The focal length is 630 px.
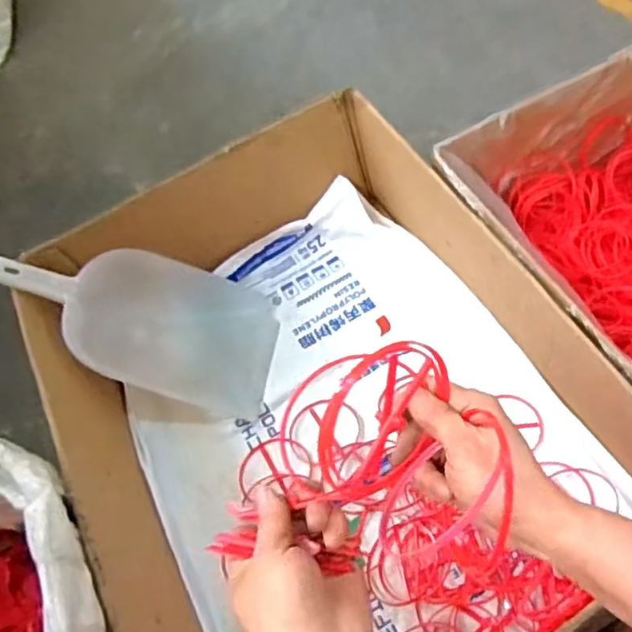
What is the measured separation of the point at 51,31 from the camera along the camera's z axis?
1626mm

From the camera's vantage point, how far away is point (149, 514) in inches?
27.73

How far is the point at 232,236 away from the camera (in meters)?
0.869

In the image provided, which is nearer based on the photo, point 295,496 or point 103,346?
point 295,496

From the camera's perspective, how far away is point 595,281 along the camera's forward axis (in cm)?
76.5

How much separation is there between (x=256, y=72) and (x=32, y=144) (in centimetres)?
48.2

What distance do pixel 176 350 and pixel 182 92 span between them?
84.2cm

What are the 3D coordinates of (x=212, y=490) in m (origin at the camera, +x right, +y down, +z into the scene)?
(-0.116, 0.207, 0.758)

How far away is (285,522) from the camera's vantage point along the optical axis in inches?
14.86

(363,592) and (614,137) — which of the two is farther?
(614,137)

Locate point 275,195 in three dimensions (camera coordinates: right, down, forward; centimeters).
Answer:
(-4.7, -15.6, 86.7)

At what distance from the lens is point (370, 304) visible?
0.852m

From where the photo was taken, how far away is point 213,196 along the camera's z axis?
2.754ft

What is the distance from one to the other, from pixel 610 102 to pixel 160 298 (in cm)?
63.7

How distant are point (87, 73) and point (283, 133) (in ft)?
2.915

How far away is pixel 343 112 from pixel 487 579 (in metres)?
0.596

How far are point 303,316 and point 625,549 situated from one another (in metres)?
0.598

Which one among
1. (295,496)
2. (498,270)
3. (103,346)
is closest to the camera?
(295,496)

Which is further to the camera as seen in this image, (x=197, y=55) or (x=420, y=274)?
(x=197, y=55)

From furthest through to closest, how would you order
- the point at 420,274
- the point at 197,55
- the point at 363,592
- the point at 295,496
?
1. the point at 197,55
2. the point at 420,274
3. the point at 295,496
4. the point at 363,592

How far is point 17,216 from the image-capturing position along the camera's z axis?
128.4 centimetres

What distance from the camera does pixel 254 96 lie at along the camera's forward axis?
1447 millimetres

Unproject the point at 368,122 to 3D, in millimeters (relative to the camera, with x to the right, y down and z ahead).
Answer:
(73, -244, 824)
